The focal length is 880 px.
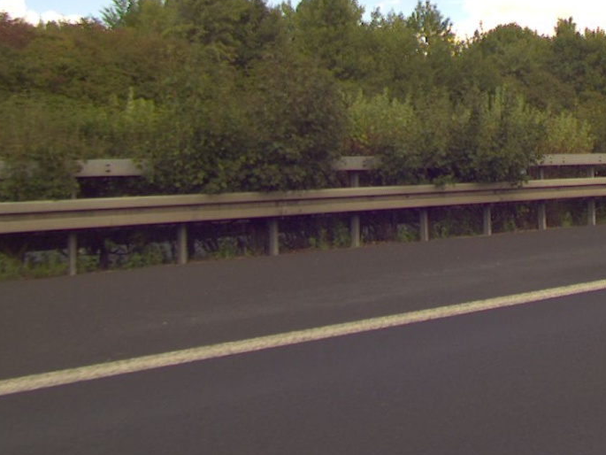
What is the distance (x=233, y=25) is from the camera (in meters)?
42.0

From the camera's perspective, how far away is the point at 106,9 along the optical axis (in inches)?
2164

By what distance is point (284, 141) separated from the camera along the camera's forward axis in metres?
10.6

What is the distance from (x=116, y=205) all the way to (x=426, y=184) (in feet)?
15.3

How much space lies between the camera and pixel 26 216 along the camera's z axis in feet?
31.4

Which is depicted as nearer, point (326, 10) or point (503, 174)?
point (503, 174)

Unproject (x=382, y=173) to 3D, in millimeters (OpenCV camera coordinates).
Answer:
(1164, -752, 12567)

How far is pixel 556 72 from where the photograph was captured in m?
64.7

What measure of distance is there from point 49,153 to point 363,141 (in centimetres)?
458

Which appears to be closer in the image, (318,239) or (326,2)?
(318,239)

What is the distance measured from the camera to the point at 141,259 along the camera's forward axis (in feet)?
34.8

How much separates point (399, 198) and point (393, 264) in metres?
2.78

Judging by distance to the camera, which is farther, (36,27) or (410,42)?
(410,42)

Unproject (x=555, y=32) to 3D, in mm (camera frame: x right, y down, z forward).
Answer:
(20444, -15084, 68366)

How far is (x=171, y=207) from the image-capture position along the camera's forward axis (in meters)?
10.5

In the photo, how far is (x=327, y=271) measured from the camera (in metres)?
9.21

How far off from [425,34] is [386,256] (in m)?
47.1

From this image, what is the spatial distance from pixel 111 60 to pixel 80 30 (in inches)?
114

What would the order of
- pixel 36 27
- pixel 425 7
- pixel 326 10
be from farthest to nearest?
1. pixel 425 7
2. pixel 326 10
3. pixel 36 27

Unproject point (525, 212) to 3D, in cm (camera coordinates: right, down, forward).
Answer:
(409, -25, 1577)

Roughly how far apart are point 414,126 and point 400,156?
3.48ft

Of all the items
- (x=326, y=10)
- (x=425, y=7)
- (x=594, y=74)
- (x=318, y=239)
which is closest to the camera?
(x=318, y=239)

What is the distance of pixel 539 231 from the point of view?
502 inches
